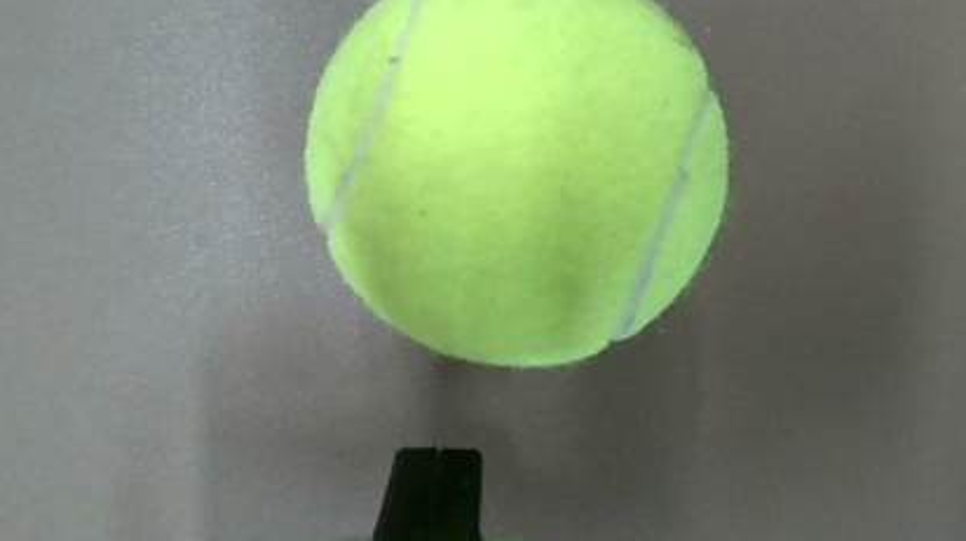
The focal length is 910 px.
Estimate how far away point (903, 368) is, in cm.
17.7
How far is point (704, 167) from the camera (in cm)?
13.3
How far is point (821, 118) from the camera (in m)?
0.17
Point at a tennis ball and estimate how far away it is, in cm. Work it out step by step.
Position in the image: (519, 153)
Opposite edges: (332, 252), (703, 67)
Size in the image = √((703 − 332)² + (252 − 67)²) = 415 px
Physical size ≈ 6.2 cm
Distance from the camera = focal length × physical size ÷ size in the image = 910 × 6.2 ÷ 415 = 13.6 cm
